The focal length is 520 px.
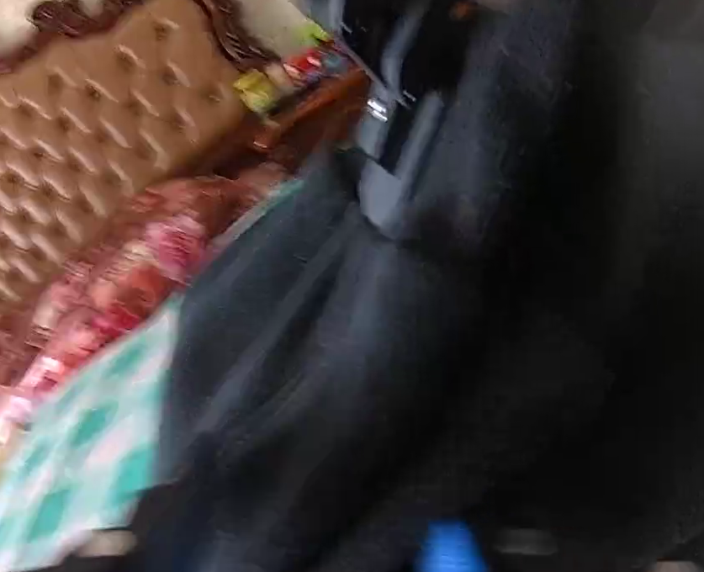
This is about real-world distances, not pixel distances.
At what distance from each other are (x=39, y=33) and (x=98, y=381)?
4.097 ft

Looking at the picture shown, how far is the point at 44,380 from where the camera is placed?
751 millimetres

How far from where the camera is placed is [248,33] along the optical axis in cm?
136.1

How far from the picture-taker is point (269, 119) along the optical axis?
121.5 cm

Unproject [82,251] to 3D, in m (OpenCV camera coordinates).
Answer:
(-0.750, -0.106, 1.316)

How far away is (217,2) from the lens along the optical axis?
124.7 centimetres

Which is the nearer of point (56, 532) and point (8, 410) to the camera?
point (56, 532)

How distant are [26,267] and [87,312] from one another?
862mm

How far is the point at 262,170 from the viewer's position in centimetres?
136.2

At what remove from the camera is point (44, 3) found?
117.2 cm

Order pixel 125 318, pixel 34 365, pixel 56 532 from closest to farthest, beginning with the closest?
pixel 56 532 < pixel 125 318 < pixel 34 365

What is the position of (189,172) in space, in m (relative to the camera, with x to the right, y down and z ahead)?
(-0.471, -0.339, 1.454)

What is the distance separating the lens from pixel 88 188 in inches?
56.67

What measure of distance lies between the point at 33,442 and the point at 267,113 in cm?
98.0

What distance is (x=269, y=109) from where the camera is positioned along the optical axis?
1256mm

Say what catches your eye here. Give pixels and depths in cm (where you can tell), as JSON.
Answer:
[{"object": "tufted headboard", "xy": [51, 176], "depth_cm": 140.5}, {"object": "dark pants", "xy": [614, 285]}]

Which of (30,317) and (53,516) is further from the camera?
(30,317)

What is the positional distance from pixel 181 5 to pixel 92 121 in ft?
1.407
